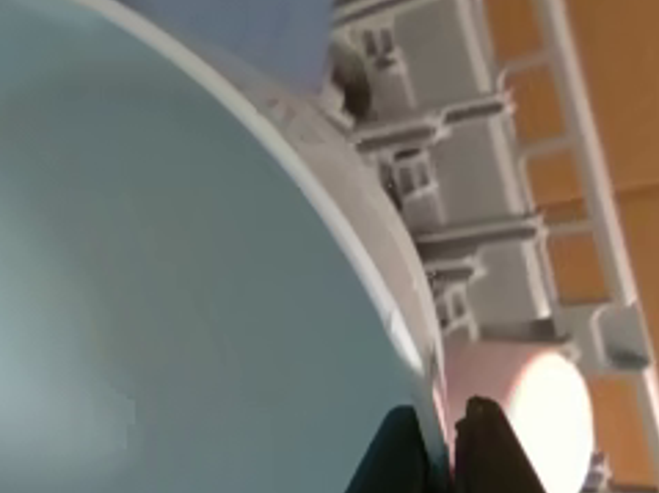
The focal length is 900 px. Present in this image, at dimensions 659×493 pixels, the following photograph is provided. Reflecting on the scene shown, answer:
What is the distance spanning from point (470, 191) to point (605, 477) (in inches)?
6.18

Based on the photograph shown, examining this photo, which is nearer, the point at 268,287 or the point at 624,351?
the point at 268,287

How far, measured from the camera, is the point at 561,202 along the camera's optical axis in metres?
0.41

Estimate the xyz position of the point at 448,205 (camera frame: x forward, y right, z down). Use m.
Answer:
(0.418, 0.056, -0.020)

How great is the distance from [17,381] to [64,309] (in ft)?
0.05

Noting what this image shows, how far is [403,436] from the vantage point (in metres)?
0.09

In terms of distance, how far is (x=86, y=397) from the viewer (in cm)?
15.3

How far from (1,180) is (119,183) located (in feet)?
0.07

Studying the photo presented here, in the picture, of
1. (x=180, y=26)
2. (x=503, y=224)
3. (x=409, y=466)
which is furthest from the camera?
(x=503, y=224)

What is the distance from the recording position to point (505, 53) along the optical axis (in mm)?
400

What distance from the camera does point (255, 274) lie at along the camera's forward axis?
0.428ft

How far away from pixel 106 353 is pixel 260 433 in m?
0.03

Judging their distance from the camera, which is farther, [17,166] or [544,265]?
[544,265]

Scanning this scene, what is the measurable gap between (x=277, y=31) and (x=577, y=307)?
0.779 feet

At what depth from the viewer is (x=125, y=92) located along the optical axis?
12.5 centimetres

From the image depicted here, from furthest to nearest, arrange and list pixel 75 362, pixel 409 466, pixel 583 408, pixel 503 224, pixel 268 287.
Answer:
pixel 503 224 → pixel 583 408 → pixel 75 362 → pixel 268 287 → pixel 409 466

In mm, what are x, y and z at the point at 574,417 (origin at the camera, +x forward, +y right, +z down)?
(326, 90, 62)

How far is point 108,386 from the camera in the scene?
151 millimetres

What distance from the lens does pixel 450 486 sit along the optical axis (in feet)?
0.26

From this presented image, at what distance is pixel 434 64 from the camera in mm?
400

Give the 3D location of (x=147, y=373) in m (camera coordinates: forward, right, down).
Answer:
(0.148, -0.028, 0.020)

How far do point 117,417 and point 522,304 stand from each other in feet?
0.96
